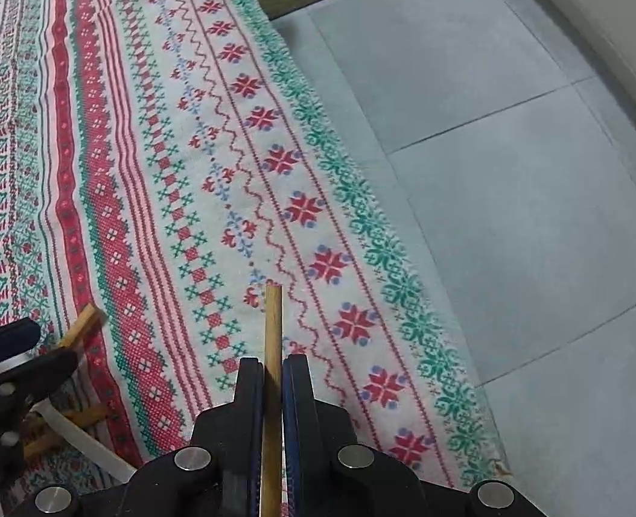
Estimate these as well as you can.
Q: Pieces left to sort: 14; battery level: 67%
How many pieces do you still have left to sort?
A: I have 14 pieces left to sort.
Q: Is the spot at (205, 472) in excess of 3 centimetres from the lens?
A: yes
Q: How far away does the spot at (502, 330) sit from the point where this was shot (centimeters)? No need to be exact.
A: 47 centimetres
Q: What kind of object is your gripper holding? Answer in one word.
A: Stick
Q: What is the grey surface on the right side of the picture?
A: A tiled floor
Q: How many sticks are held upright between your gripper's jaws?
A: One stick
Q: the depth at the spot at (473, 66) (centimeters)? No need to be exact.
A: 56 centimetres
Q: Give me the depth of the patterned cloth at pixel (125, 180). I need it in centimeters. No need to be exact.
A: 23 centimetres
